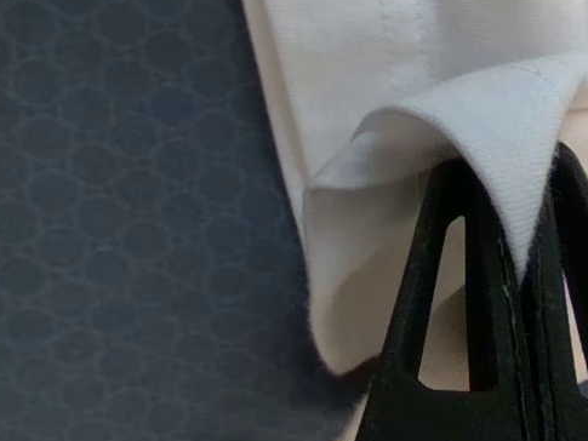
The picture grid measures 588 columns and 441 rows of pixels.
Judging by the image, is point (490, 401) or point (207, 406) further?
point (207, 406)

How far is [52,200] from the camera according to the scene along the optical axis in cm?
13.0

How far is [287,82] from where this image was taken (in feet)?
0.427

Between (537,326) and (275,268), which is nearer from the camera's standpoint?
(537,326)

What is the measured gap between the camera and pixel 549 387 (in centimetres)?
8.1

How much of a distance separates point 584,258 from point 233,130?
6.1 cm

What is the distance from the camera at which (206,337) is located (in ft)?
0.471

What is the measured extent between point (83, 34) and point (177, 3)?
0.014m

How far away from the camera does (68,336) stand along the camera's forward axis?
0.138m

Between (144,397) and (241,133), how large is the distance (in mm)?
50

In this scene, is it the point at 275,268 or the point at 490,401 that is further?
the point at 275,268

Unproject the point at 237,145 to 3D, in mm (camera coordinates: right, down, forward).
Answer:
(-9, -12, 133)

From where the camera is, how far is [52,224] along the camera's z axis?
0.430 ft

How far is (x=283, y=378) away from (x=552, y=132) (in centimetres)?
7.2

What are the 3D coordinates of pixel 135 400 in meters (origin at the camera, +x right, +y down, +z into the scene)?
(-0.026, 0.031, 0.145)

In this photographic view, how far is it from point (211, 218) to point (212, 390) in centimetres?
3.3

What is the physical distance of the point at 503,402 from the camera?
82 mm

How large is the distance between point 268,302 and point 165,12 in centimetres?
5.2

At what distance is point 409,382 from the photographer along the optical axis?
85 mm

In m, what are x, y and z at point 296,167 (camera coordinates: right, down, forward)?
(0.001, -0.009, 0.135)

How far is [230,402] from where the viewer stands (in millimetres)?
150
